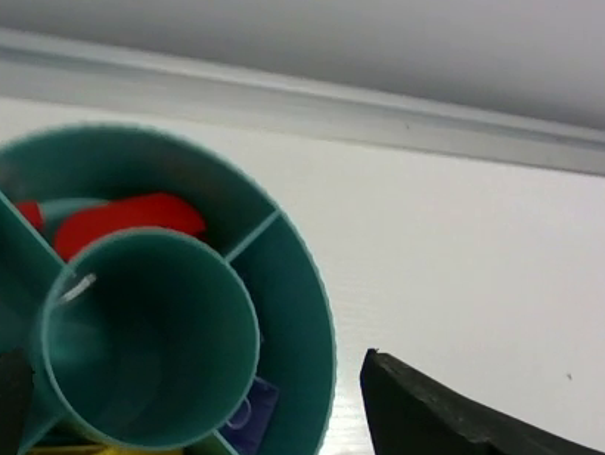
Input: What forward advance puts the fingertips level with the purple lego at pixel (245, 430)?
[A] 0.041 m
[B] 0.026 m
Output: [B] 0.026 m
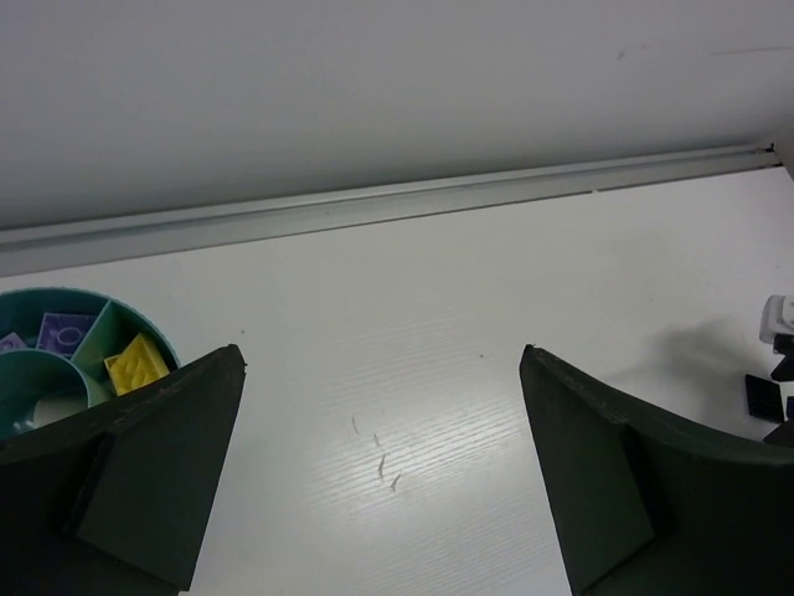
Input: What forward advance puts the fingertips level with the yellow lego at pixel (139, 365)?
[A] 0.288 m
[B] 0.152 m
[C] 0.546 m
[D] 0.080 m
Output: [D] 0.080 m
